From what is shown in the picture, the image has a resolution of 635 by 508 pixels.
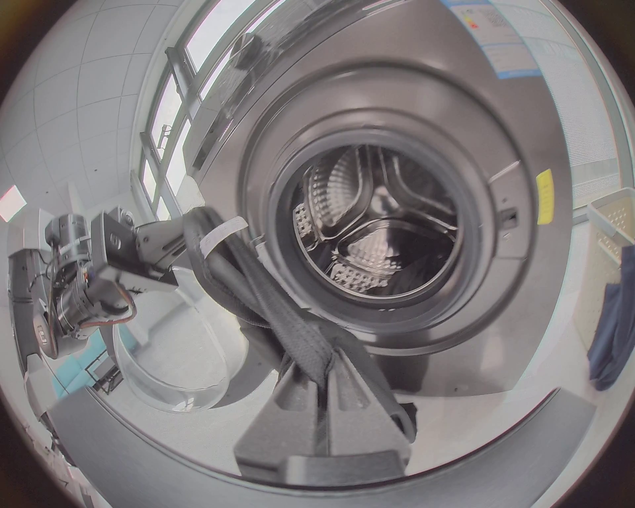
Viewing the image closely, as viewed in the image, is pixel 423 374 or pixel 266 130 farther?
pixel 423 374

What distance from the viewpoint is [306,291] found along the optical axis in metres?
0.332

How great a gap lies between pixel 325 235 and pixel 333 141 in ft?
1.444

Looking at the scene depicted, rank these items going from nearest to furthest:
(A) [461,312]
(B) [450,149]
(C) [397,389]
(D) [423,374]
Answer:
(B) [450,149] → (A) [461,312] → (D) [423,374] → (C) [397,389]

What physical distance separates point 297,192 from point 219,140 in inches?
6.56

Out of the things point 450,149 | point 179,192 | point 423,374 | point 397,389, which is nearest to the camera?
point 450,149

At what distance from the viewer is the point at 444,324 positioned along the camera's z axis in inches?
8.73

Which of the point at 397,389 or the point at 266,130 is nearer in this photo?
the point at 266,130

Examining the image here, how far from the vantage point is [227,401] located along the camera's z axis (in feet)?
0.989

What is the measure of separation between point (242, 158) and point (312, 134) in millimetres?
126

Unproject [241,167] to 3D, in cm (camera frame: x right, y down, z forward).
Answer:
(-12.5, -14.1, 24.9)

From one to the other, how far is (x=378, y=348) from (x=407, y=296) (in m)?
0.124

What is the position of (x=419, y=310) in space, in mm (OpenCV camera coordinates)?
(166, 93, 250)

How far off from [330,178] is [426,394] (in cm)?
67.3

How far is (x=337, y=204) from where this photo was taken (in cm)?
52.6

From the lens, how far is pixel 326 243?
61.2 centimetres

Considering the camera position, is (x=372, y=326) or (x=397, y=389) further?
(x=397, y=389)

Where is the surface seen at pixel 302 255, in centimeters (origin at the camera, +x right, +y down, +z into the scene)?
(-3.3, 0.5, 37.2)

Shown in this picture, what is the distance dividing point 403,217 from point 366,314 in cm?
28.5

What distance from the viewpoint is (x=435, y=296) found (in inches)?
9.57

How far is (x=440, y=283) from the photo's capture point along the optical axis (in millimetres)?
246

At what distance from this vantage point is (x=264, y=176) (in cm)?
24.8

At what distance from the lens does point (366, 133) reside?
15.1 centimetres
